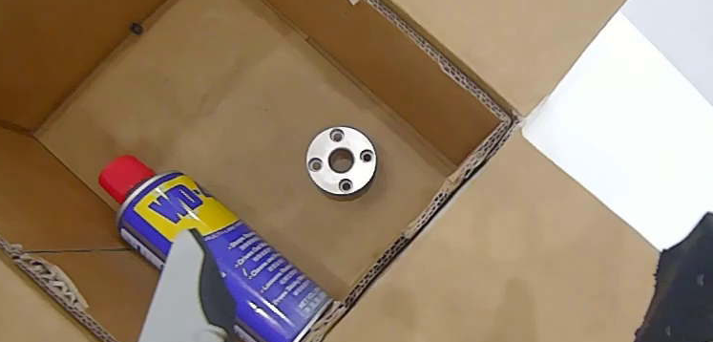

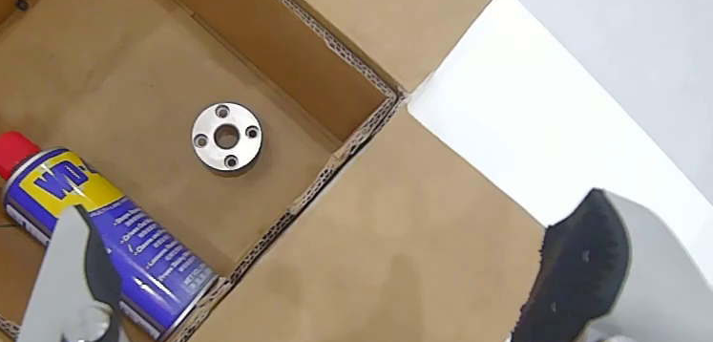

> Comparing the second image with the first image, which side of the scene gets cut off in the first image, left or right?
right
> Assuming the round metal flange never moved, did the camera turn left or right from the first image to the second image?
right
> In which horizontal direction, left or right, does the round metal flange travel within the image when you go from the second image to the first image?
right
